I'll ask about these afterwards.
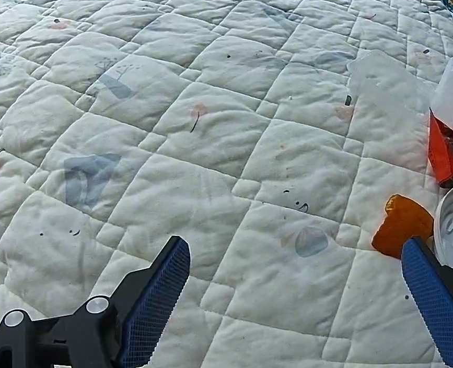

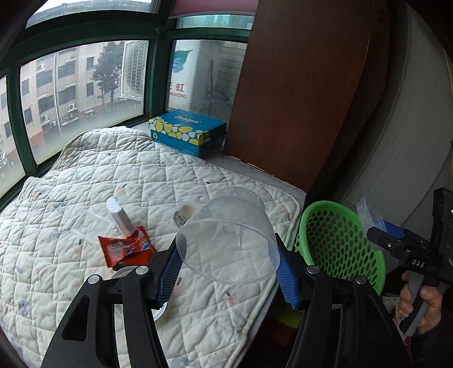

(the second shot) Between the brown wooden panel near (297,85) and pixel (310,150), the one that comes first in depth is the brown wooden panel near (297,85).
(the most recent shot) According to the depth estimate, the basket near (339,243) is 41 cm from the camera.
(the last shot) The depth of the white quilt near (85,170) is 39 cm.
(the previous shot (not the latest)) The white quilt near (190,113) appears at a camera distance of 25 cm.
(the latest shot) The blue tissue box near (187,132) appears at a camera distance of 47 cm.
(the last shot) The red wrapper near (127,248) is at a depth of 24 cm.
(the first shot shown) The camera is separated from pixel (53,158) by 22 cm.
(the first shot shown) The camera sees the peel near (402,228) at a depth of 19 cm.
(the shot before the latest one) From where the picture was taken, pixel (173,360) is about 16 cm away.
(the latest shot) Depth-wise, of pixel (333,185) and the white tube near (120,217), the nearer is the white tube near (120,217).
